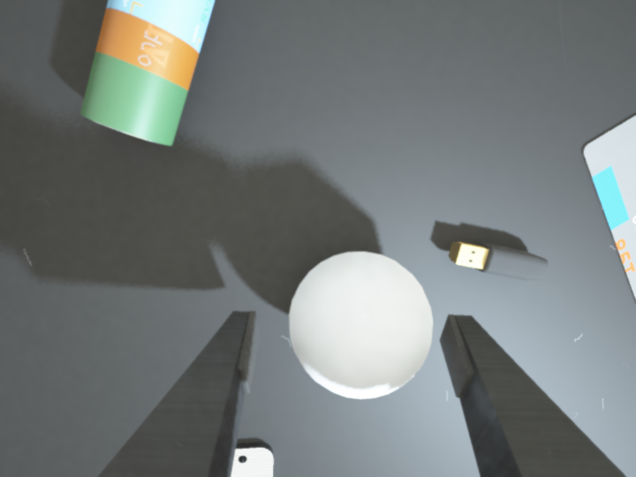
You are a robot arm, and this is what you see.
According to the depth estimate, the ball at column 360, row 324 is 10.1 cm from the camera.
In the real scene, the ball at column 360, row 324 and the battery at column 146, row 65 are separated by 9.3 cm, point to point.
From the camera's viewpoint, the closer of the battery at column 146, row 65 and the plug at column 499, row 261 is the battery.
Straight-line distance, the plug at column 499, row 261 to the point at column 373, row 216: 5.2 cm.
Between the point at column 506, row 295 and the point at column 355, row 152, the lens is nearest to the point at column 355, row 152.
